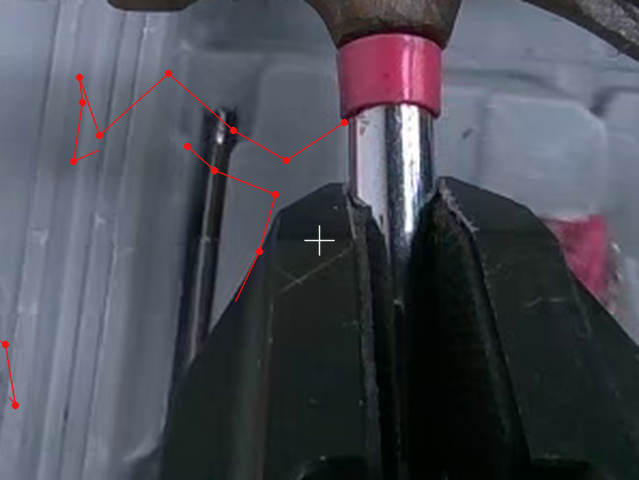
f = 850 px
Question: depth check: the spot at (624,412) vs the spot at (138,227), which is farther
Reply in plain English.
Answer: I'd go with the spot at (138,227).

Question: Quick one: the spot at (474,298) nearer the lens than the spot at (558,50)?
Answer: Yep

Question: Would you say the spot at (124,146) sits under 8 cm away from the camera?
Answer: Nope

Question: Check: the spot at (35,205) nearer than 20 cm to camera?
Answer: Yep

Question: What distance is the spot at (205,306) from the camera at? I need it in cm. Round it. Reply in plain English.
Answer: About 15 cm from the camera.

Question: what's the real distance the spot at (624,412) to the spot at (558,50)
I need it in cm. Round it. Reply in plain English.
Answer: Close to 11 cm.

